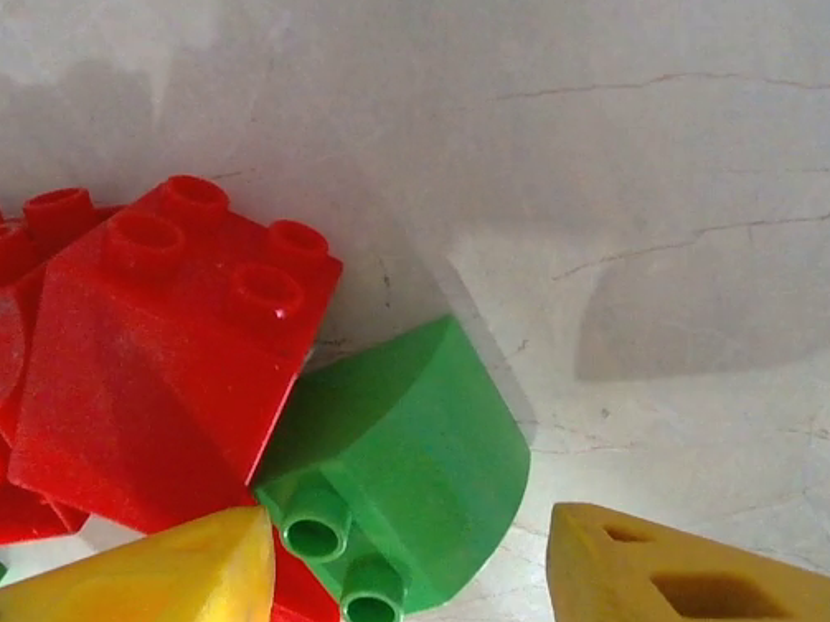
Calculate the gripper-frame translation, excluding approach, that aligns the gripper with the red brick at [177, 345]. Round it. Answer in a sentence.
Move 3 cm left and 3 cm up to align with the red brick at [177, 345].

Is the separation between the green rounded brick at [415, 451] and the tool tip below 3 cm? (yes/no)
Yes.

